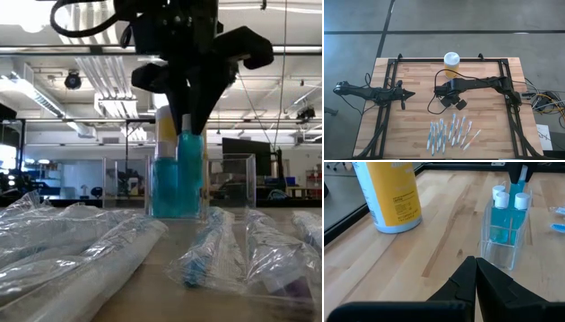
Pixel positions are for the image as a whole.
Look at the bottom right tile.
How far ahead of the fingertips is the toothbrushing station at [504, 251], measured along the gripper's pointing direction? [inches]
8.6
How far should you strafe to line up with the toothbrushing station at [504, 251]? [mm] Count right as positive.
78
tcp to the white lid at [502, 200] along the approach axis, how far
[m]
0.211
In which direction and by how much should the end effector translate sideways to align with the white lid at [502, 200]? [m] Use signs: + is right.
0.063
